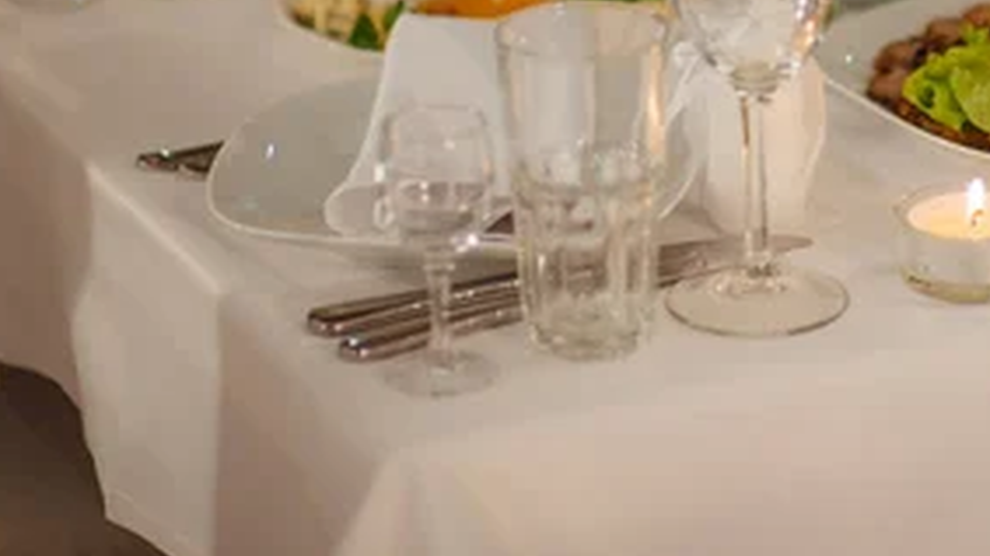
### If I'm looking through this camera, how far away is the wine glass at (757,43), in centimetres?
Close to 164.7cm.

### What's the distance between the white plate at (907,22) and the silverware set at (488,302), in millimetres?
I get 320mm.

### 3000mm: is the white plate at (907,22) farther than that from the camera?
No

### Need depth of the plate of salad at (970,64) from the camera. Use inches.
The plate of salad at (970,64) sits about 70.6in away.

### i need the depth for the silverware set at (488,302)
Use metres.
Roughly 1.649m from the viewpoint.

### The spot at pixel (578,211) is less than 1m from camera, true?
No

